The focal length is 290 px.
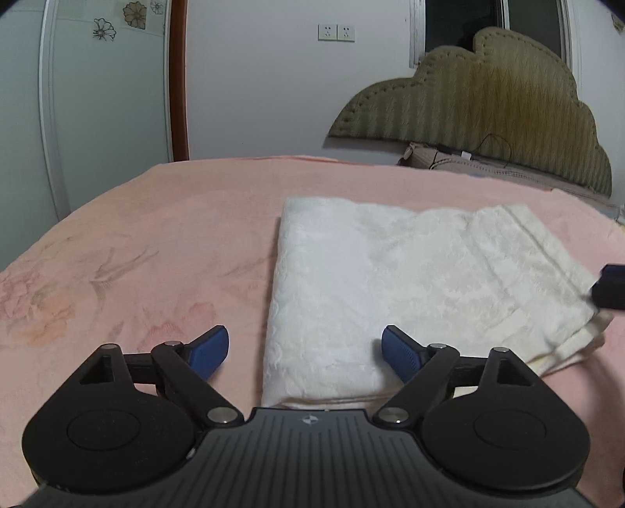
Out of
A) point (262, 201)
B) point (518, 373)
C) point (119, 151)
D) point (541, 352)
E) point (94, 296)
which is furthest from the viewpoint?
point (119, 151)

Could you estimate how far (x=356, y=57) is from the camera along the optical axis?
3.755ft

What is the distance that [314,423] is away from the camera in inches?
2.37

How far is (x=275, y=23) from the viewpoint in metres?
1.07

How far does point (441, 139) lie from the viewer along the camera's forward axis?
126.1cm

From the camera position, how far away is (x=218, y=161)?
57.9 cm

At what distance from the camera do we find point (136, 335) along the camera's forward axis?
170mm

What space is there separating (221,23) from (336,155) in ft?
3.16

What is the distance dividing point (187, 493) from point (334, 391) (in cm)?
9.1

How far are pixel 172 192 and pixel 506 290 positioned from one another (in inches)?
17.53

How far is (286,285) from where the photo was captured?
0.568 ft

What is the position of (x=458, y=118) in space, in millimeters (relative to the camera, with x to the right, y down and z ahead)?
(741, -730, 1196)

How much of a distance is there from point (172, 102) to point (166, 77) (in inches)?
5.96

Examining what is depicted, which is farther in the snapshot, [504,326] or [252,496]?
[504,326]

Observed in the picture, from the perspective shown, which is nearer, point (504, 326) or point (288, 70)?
point (504, 326)

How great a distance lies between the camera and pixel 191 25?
1056 mm

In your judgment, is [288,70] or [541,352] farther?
[288,70]

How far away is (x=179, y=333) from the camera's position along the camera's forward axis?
0.18 m

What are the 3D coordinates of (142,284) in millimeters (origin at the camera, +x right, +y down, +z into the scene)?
(-142, 17, 217)

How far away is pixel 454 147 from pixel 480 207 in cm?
105.5

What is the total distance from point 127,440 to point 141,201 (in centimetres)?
41.6

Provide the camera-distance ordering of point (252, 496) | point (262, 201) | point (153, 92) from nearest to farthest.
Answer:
point (252, 496)
point (262, 201)
point (153, 92)

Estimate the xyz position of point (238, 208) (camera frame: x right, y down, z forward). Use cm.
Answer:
(-9.2, -7.1, 36.3)
